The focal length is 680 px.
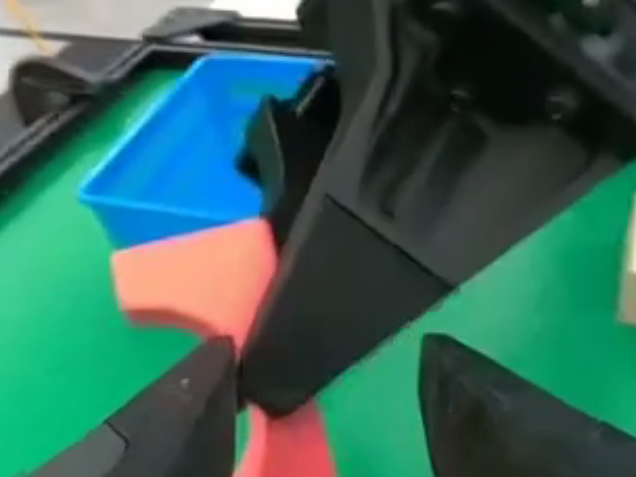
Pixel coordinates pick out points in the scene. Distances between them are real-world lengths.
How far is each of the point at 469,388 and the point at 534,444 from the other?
0.053 ft

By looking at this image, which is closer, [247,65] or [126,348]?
[126,348]

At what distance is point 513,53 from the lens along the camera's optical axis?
11.7 centimetres

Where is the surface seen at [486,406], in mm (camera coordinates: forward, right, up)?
(81, 20, -20)

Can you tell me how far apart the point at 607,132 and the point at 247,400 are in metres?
0.076

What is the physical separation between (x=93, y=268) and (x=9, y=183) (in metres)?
0.106

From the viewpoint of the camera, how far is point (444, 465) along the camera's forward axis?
0.095 meters

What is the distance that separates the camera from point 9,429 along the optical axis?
270 mm

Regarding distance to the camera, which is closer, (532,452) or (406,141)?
(532,452)

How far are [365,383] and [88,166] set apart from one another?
24.4 cm

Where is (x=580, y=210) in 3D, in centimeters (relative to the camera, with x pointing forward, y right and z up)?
(35.8, 13.3, 1.4)

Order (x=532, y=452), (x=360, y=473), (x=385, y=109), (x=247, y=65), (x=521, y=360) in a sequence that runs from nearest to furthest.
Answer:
(x=532, y=452), (x=385, y=109), (x=360, y=473), (x=521, y=360), (x=247, y=65)

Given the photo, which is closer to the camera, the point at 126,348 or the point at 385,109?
the point at 385,109

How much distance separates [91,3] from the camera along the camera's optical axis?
2.983m

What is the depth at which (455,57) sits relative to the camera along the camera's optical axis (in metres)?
0.120

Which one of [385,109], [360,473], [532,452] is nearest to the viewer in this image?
[532,452]

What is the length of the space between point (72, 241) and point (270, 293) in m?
0.284

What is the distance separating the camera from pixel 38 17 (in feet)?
9.506

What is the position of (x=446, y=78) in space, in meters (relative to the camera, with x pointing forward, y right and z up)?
(0.120, 0.022, 0.028)

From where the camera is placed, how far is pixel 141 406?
0.254 feet

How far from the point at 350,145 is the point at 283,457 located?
0.054 meters

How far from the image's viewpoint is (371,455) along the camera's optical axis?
9.97 inches

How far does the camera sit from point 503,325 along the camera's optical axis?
0.299 meters
